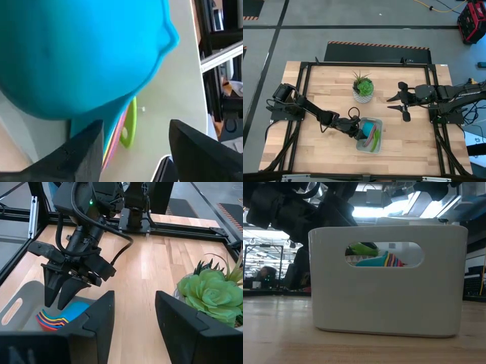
[INFO] Fingers up or down in cam image for the large teal measuring cup at [67, 41]: Up
[INFO] the large teal measuring cup at [67, 41] left-right relation to gripper: Left
